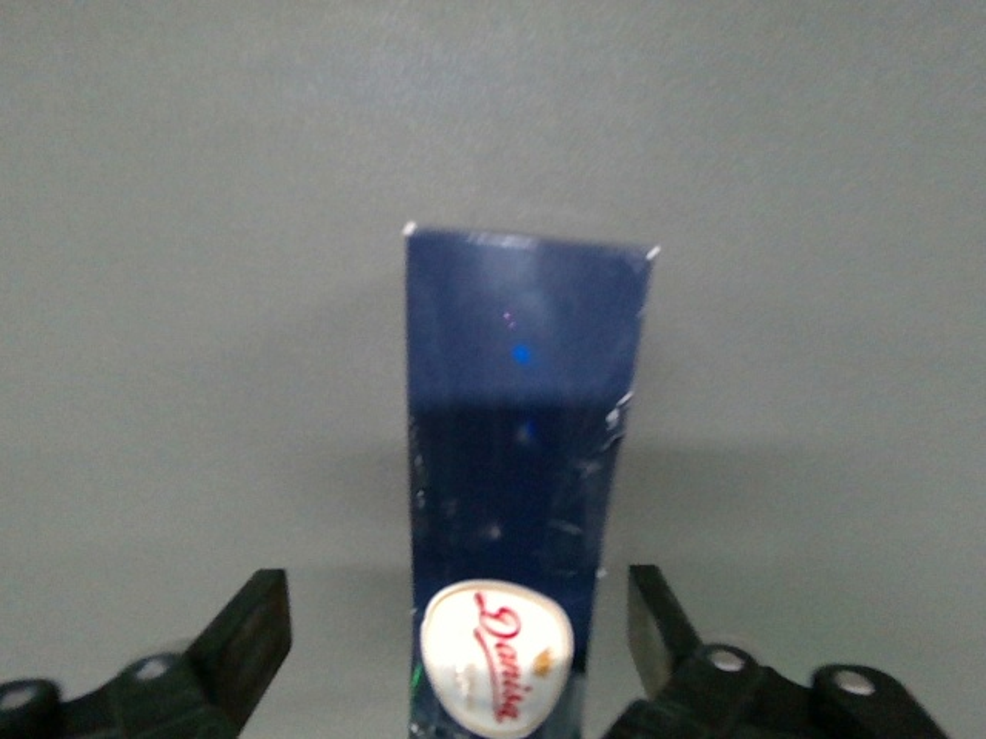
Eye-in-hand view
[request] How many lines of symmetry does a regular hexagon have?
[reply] A regular hexagon has six lines of symmetry.
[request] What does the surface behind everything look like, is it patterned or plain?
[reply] It is a plain grey surface with no obvious pattern, just soft shadows.
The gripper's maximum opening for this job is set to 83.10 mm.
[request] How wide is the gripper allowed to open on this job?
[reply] 83.10 mm
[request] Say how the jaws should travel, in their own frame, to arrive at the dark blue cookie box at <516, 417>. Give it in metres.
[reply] Head 0.016 metres to the right, 0.050 metres up and 0.031 metres back.
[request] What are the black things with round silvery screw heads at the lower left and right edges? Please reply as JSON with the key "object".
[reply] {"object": "gripper fingers"}
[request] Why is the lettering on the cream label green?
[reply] It's actually red, not green.
